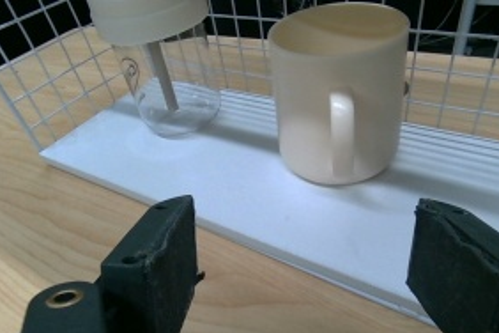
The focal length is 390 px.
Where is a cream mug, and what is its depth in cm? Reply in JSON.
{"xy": [338, 43], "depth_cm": 25.8}
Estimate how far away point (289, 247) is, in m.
0.23
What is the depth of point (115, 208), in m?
0.30
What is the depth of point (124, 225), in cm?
28.7
